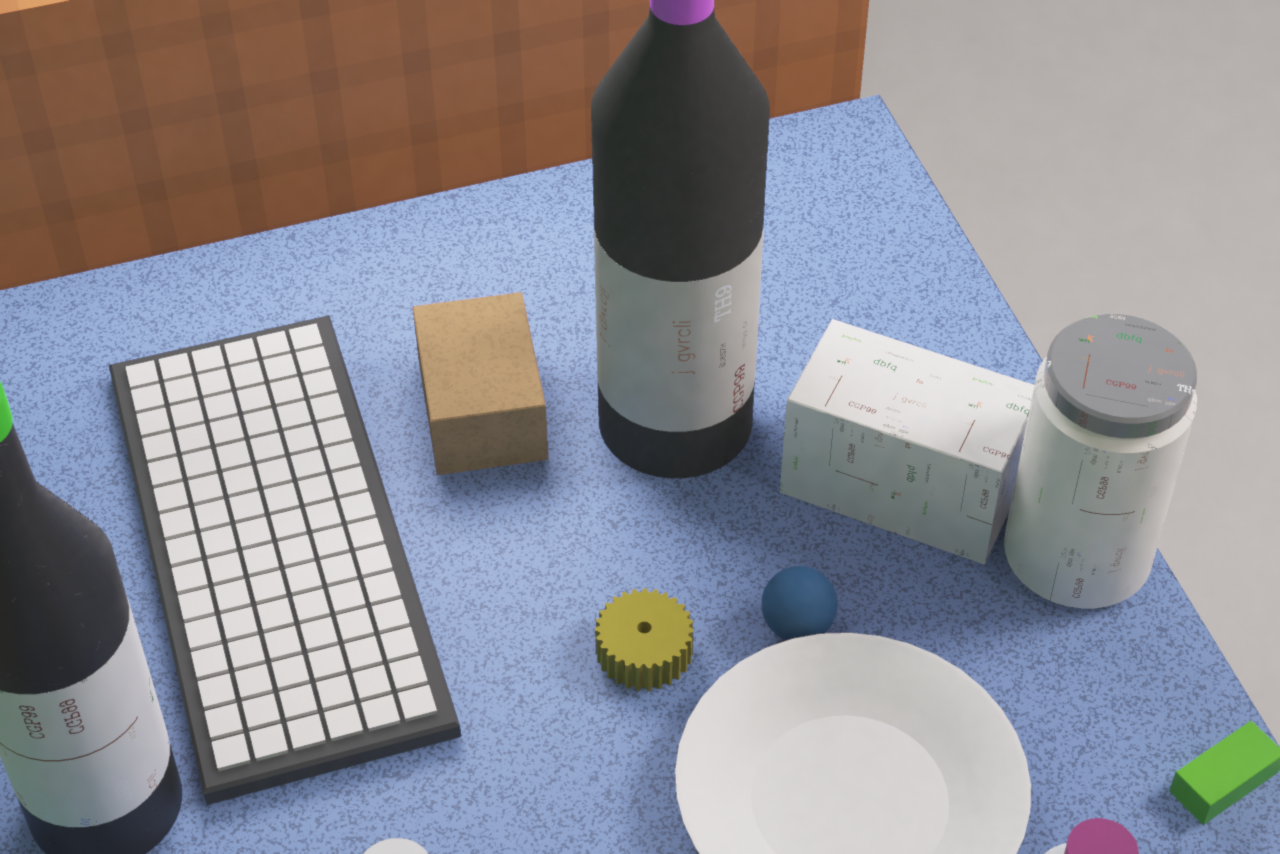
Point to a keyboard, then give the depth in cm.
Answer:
[278,561], 117.8 cm

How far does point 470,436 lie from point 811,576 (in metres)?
0.209

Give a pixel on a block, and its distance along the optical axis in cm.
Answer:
[1226, 772], 108.6 cm

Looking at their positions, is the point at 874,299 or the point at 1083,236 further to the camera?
the point at 1083,236

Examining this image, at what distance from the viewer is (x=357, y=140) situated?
1403mm

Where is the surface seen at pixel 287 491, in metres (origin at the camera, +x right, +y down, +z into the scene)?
(-0.192, 0.035, 1.206)

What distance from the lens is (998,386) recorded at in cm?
117.4

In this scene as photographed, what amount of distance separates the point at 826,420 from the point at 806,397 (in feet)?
0.053

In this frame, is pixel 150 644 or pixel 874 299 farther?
pixel 874 299

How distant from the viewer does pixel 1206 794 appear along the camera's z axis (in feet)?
3.536

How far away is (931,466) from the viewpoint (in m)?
1.155

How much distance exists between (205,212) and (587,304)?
266mm

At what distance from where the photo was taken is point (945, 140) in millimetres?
2601

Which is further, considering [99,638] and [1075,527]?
[1075,527]

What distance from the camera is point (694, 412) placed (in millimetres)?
1193

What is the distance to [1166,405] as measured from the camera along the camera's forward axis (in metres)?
1.065

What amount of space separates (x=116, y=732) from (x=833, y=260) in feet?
1.800

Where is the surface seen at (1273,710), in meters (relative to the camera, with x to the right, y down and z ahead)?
(0.594, 0.266, 2.076)

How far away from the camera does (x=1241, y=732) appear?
3.613ft
